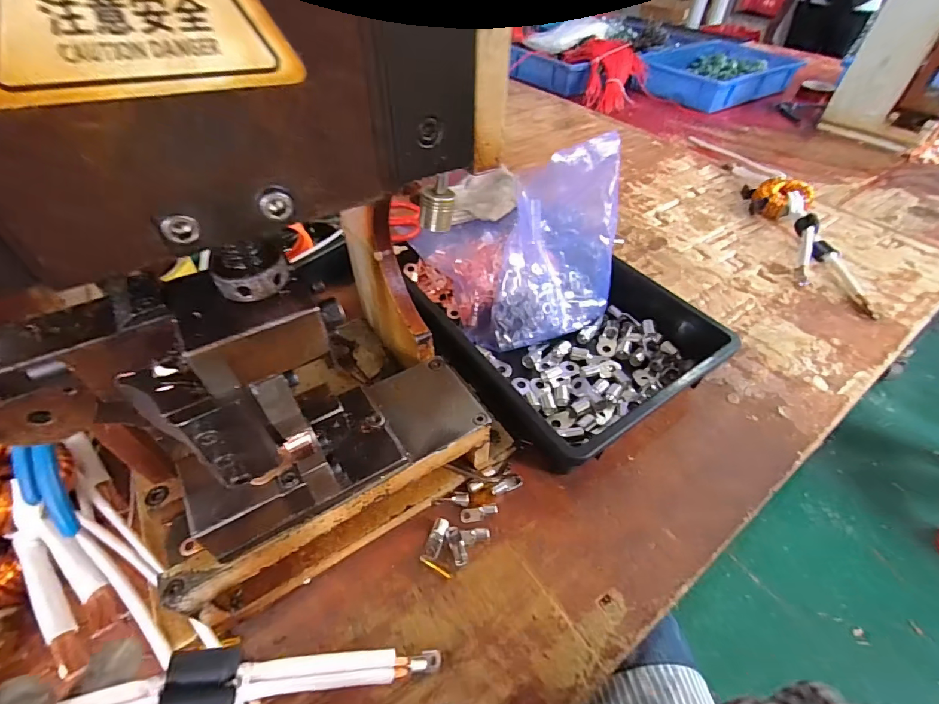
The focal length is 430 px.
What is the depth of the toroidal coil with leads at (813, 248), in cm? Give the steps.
Edge pixels: (797, 179), (866, 315)
Physical span ≈ 23.1 cm
Apparent span = sqrt((866 - 797)^2 + (315 - 179)^2) = 153 px
Depth = focal length * physical span / apparent span = 430 * 23.1 / 153 = 64.9 cm
